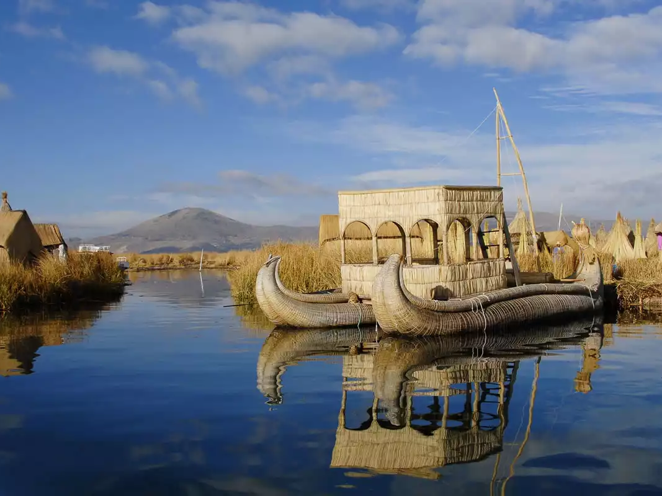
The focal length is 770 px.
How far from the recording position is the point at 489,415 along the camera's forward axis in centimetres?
692

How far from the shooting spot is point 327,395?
7.94 metres

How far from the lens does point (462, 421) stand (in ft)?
21.9

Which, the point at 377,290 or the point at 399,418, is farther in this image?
the point at 377,290

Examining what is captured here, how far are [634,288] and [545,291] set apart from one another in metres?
4.53

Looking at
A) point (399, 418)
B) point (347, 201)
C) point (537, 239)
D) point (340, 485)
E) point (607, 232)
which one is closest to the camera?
point (340, 485)

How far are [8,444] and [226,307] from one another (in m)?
12.4

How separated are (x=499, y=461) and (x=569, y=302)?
30.3ft

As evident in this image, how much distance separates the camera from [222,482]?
5.24 meters

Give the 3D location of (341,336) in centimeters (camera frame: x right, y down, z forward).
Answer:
(18, 146, 1268)

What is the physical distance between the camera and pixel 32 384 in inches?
348

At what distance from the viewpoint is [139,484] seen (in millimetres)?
5245

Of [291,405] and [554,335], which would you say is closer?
[291,405]

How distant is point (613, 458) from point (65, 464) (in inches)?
158

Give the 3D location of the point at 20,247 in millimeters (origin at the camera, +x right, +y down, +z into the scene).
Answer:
(-8745, -26, 22065)

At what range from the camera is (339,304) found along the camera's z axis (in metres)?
13.5

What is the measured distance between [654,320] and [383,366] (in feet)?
24.5

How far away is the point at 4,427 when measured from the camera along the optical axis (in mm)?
6865

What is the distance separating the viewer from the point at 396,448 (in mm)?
5906

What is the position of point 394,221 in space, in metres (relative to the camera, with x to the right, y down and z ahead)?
(1.11, -0.46, 13.42)

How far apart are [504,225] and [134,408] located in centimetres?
879

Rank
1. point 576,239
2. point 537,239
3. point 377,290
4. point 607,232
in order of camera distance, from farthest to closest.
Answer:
1. point 607,232
2. point 537,239
3. point 576,239
4. point 377,290

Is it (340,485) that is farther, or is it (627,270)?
(627,270)
